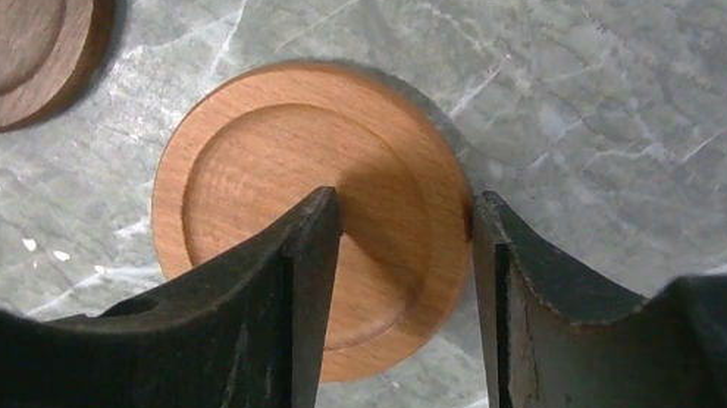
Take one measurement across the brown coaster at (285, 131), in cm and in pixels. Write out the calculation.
Real span ≈ 8.7 cm
Edges: (185, 119), (455, 301)
Span in pixels = √((455 - 185)² + (301 - 119)²) = 326 px
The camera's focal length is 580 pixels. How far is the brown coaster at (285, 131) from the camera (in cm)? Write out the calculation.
Distance = focal length · real span / span in pixels = 580 · 8.7 / 326 = 15.5 cm
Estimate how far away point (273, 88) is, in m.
0.15
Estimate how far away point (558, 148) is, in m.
0.15
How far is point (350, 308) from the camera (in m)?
0.16
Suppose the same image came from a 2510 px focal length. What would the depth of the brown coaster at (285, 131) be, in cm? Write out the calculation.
Distance = focal length · real span / span in pixels = 2510 · 8.7 / 326 = 67.0 cm
